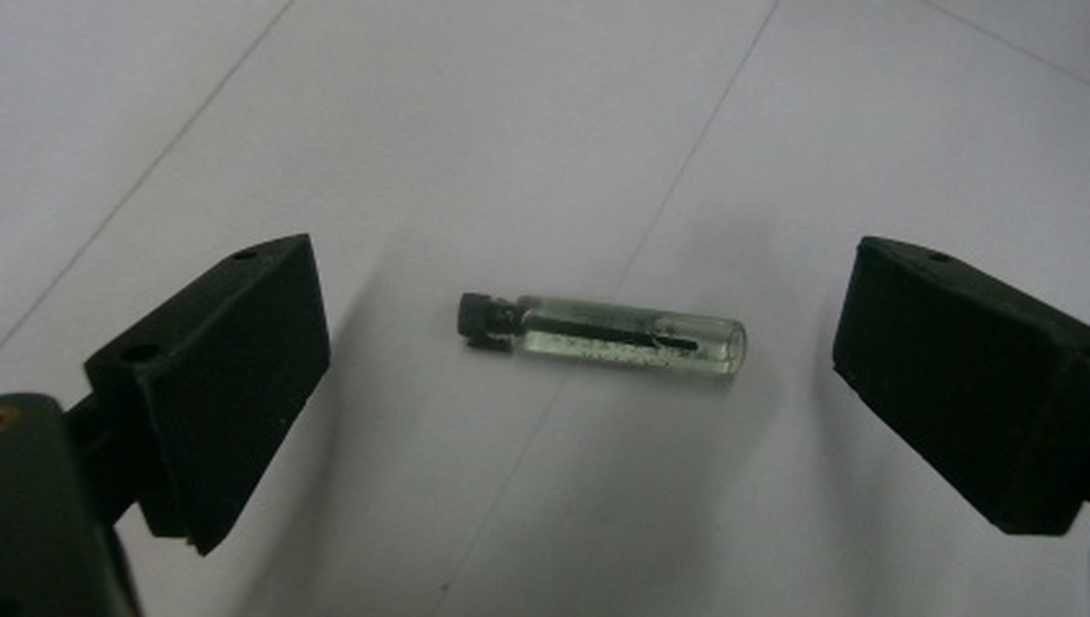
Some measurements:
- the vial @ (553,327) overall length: 5.5 cm
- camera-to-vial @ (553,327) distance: 10.4 cm
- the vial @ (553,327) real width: 1.0 cm
